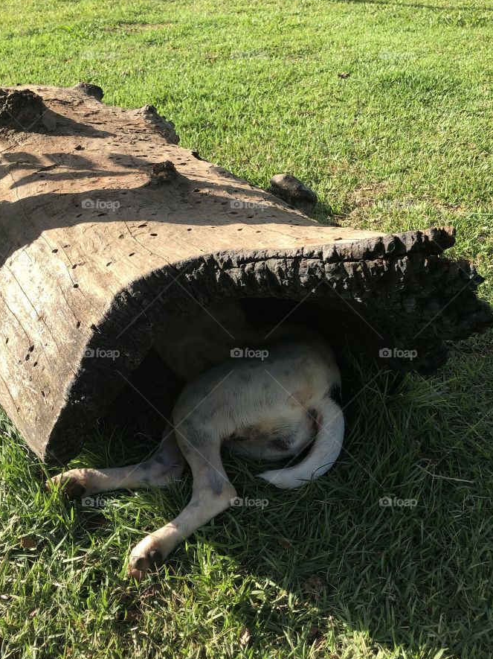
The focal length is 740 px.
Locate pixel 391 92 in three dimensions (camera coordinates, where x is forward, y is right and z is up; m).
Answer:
(6.40, 1.27, 2.07)

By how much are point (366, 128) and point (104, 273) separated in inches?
149

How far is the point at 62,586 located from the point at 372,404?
1.38 meters

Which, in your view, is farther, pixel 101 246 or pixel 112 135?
pixel 112 135

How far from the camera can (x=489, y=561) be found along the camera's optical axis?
2708 mm

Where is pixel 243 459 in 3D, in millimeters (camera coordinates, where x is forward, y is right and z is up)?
(2992, -12, -526)

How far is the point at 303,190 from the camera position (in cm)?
427

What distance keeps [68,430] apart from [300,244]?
106cm

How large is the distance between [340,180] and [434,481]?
267cm

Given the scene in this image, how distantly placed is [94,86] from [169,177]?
1716 millimetres

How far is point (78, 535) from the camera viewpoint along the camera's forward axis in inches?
110

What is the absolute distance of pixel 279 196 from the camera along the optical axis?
4261 mm

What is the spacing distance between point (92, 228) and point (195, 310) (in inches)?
21.5

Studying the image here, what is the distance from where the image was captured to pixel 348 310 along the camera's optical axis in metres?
2.77

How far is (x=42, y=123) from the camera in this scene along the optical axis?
3717mm

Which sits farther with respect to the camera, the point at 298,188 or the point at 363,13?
the point at 363,13

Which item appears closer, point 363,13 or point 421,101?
point 421,101

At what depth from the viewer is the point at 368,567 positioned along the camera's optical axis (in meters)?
2.69

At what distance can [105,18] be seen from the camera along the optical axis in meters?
8.46

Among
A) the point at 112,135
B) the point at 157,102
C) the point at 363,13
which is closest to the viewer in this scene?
the point at 112,135

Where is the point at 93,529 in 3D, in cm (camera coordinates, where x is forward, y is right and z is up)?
(281, -58, -76)

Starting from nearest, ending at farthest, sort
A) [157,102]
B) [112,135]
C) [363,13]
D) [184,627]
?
[184,627] < [112,135] < [157,102] < [363,13]

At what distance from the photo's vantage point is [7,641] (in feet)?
8.15
